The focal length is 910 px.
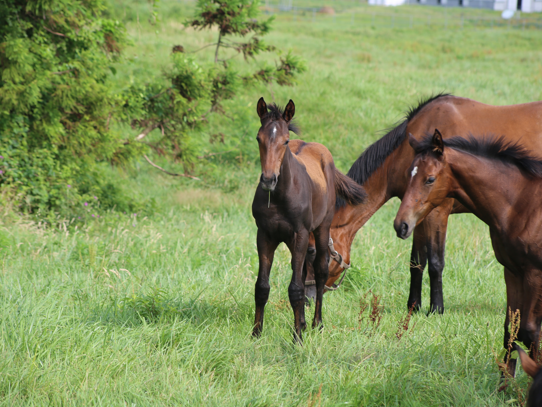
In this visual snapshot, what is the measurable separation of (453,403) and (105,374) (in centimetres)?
218

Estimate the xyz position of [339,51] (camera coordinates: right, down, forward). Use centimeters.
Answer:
(366, -816, 4870)

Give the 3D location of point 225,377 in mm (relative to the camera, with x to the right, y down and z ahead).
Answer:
(-303, 1166, 6068)

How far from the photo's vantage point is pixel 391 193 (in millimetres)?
9963

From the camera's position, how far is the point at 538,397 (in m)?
3.66

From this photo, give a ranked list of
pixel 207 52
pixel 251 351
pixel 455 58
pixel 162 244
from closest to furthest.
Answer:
pixel 251 351 < pixel 162 244 < pixel 207 52 < pixel 455 58

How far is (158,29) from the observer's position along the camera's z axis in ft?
51.3

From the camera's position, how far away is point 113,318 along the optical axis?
24.0 feet

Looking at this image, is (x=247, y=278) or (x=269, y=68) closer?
(x=247, y=278)

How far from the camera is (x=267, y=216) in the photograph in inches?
274

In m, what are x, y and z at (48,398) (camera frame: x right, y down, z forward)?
(-1.30, 1.14, 5.30)

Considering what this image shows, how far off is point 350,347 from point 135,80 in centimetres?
1003

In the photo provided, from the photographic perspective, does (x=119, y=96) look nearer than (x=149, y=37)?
Yes

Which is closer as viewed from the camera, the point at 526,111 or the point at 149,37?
the point at 526,111

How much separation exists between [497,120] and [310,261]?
8.93ft

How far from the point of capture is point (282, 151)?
6.32 metres

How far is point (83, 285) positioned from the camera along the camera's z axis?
8602 mm

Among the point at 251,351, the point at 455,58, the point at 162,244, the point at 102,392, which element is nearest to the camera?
the point at 102,392

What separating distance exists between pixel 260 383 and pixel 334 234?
389 cm

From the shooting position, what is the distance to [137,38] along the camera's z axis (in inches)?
1336

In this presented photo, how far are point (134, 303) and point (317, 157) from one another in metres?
2.29

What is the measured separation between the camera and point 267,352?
673cm

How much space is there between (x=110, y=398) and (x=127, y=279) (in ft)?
13.0
